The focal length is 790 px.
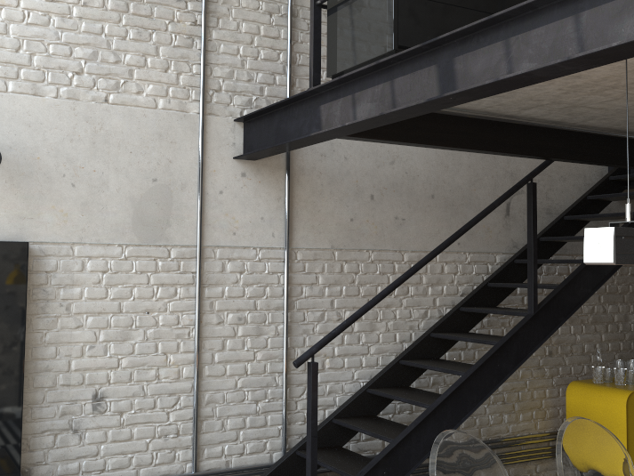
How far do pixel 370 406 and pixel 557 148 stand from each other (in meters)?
1.95

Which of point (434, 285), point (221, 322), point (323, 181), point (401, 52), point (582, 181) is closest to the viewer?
point (401, 52)

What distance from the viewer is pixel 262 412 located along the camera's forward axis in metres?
4.82

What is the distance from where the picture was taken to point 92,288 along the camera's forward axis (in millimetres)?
4351

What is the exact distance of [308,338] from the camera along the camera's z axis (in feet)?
16.4

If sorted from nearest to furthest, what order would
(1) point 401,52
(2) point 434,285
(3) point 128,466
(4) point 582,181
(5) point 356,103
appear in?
(1) point 401,52 → (5) point 356,103 → (3) point 128,466 → (2) point 434,285 → (4) point 582,181

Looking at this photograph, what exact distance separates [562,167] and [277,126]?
274 cm

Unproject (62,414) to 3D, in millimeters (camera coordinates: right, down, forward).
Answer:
(-1359, 940, 4269)

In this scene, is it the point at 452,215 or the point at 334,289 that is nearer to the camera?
the point at 334,289

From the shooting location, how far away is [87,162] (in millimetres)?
4352

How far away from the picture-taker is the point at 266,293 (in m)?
4.86

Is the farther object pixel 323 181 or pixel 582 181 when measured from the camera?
pixel 582 181

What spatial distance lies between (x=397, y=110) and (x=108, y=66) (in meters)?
1.97

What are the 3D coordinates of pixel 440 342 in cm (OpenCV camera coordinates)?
(82, 69, 521)

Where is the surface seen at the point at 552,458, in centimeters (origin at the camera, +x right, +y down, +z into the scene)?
(178, 166, 595)

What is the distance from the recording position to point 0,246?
13.3ft

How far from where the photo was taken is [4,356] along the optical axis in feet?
13.3

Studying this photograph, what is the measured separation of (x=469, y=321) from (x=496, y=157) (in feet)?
4.19

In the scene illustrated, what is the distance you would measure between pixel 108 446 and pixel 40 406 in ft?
1.44

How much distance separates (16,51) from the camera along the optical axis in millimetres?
4198

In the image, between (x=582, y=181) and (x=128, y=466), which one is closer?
(x=128, y=466)

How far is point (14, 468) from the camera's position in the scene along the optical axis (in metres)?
4.06

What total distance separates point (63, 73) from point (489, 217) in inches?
122
